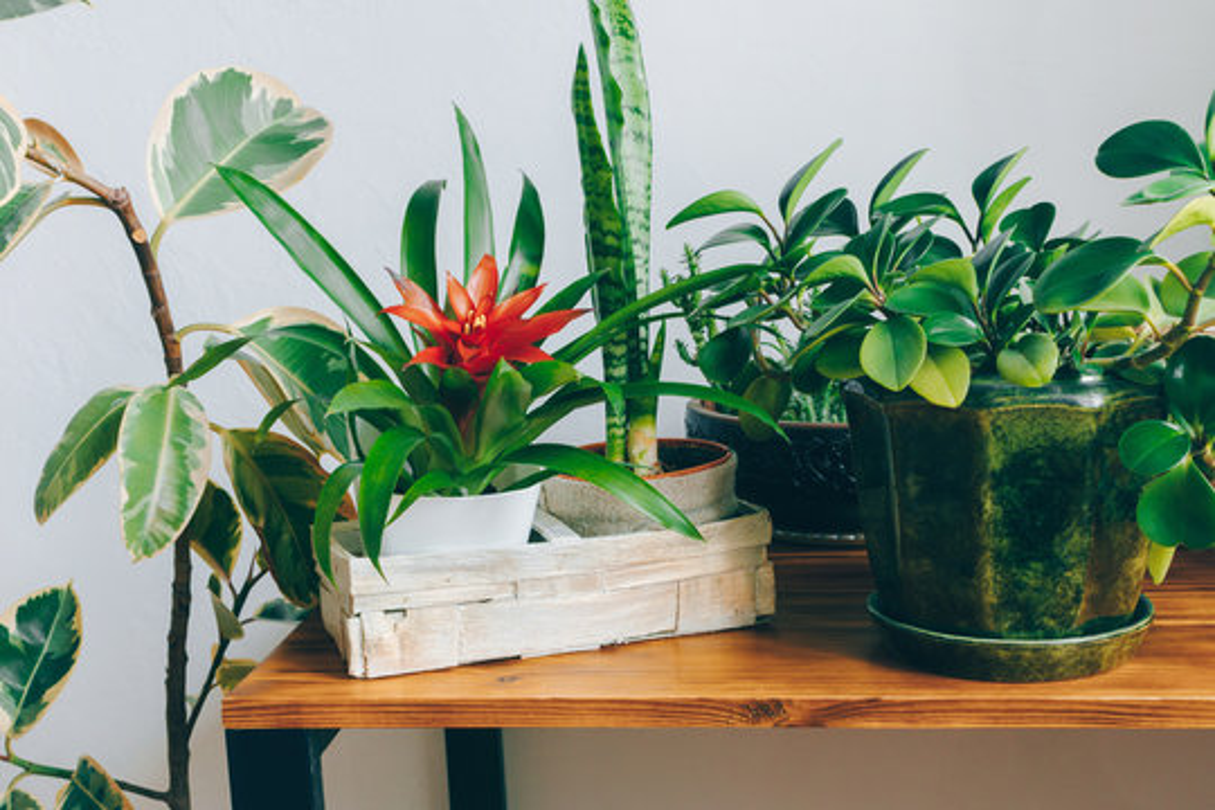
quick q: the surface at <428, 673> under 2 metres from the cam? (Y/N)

Y

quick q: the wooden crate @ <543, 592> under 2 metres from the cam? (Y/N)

Y

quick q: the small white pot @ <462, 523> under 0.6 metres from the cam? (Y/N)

N

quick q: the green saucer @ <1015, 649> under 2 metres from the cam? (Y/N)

Y

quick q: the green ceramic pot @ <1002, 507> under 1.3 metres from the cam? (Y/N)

Y

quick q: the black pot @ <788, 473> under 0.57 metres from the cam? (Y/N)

N

